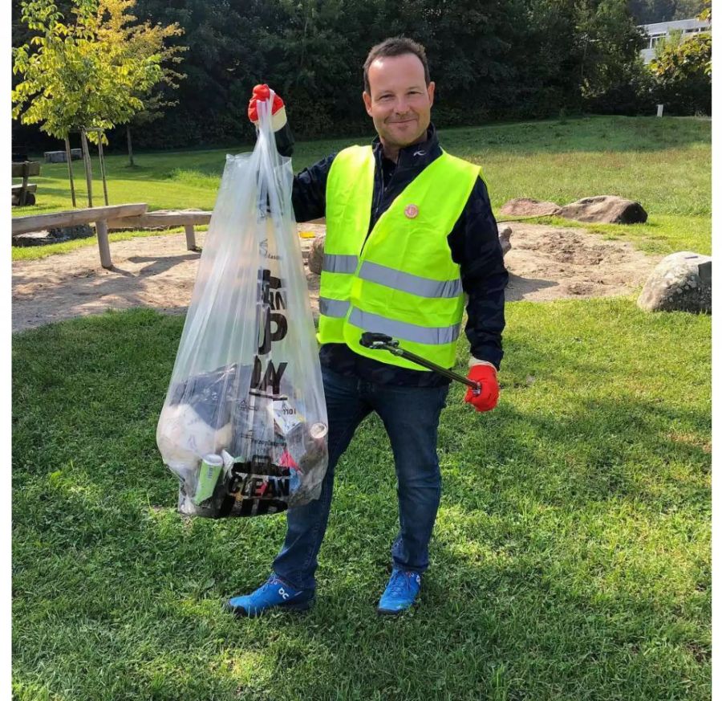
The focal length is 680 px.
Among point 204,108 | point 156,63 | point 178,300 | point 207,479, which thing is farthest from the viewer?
point 204,108

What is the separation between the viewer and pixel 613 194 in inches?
568

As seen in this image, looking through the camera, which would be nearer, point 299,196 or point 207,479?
point 207,479

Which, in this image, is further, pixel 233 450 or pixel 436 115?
pixel 436 115

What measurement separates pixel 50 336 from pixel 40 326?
1.38ft

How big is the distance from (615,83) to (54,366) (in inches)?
1627

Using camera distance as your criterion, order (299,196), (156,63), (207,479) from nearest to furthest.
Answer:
(207,479) < (299,196) < (156,63)

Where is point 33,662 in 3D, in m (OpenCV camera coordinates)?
(-1.01, 0.96, 2.09)

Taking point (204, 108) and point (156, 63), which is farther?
point (204, 108)

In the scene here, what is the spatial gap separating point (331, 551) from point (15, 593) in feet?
3.72

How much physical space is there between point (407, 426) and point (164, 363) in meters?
2.86

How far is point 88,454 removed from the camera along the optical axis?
10.9 feet

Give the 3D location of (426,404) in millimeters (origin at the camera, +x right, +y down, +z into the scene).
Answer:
(201, 166, 2088)

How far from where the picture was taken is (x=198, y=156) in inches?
1080

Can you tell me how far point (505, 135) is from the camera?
1139 inches

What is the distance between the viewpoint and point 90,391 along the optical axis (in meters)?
4.05

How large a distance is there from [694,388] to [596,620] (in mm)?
2502

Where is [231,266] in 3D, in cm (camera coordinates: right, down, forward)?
(-38, -25, 199)

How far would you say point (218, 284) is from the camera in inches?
77.7

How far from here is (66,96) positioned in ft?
36.0

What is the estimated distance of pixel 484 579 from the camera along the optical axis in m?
2.50

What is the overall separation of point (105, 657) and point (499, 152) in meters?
23.7

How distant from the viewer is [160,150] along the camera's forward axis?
3192 centimetres
